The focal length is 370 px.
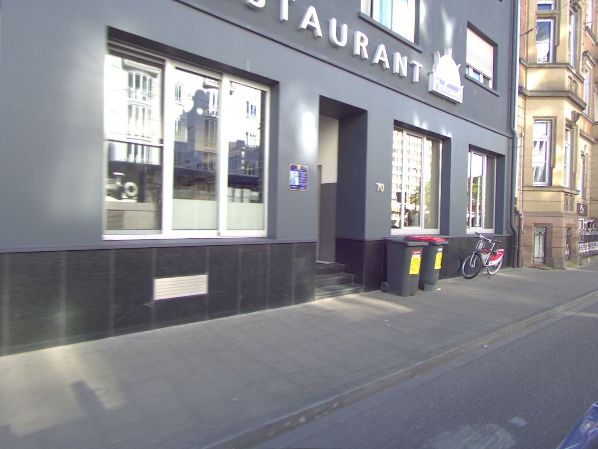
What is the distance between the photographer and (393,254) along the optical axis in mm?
6976

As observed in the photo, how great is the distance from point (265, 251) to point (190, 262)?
1169mm

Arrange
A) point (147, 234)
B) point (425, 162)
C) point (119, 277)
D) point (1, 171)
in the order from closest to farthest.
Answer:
point (1, 171), point (119, 277), point (147, 234), point (425, 162)

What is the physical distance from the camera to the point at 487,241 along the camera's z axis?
937 centimetres

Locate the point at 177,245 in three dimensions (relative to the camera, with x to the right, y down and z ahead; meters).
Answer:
(-1.50, 0.24, 4.62)

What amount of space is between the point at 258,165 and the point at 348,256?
2568 millimetres

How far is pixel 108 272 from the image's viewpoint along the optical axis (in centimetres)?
417

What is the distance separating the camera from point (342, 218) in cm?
758

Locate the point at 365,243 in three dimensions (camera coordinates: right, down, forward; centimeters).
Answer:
(127, 34, 703)

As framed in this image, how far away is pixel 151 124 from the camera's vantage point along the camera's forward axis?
5529mm

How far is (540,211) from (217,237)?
11.2m

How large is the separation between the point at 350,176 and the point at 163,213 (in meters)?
3.81

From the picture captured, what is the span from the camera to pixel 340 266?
24.4ft

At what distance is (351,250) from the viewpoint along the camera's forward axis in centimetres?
737

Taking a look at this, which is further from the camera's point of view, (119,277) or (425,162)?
(425,162)

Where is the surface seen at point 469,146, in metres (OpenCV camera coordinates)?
(4.48, -1.96, 9.61)

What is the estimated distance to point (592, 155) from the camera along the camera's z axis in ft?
59.4

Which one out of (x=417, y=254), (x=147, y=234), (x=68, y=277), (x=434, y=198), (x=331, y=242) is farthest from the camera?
(x=434, y=198)

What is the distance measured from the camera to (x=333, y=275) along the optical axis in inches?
272

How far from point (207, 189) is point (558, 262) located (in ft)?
36.5

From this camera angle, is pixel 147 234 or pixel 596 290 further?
pixel 596 290

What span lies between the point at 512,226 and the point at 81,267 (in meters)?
11.7

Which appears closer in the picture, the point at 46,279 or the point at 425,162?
the point at 46,279
